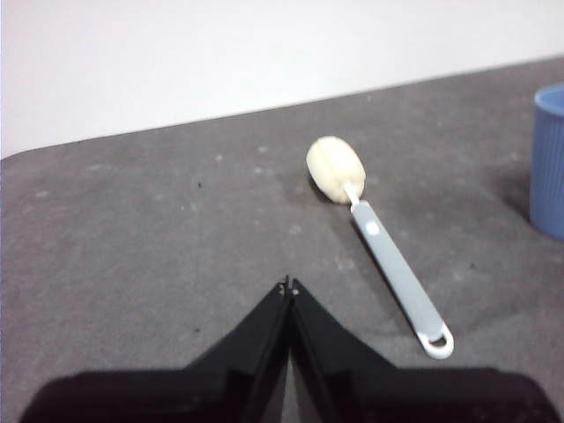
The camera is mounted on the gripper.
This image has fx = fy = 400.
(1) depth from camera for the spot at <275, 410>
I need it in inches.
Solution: 4.1 inches
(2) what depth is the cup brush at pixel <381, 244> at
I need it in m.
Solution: 0.329 meters
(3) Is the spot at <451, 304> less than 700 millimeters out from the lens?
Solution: yes
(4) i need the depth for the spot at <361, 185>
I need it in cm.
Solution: 42.3 centimeters
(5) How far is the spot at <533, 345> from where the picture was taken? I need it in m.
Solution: 0.252 meters
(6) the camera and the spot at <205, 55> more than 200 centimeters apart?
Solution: no
